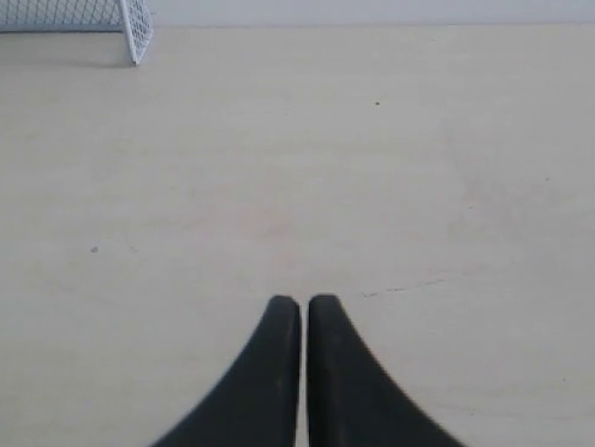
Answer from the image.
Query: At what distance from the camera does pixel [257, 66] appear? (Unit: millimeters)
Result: roughly 578 millimeters
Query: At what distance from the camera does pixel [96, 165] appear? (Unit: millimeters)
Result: roughly 456 millimeters
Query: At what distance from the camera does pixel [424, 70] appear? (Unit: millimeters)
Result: roughly 564 millimeters
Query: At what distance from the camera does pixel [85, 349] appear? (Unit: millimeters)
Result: roughly 329 millimeters
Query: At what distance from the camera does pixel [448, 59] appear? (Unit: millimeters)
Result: roughly 581 millimeters
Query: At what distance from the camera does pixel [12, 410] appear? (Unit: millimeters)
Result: roughly 302 millimeters
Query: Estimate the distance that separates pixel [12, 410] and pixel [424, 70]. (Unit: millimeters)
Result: roughly 441 millimeters
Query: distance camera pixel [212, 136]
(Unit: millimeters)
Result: roughly 484 millimeters
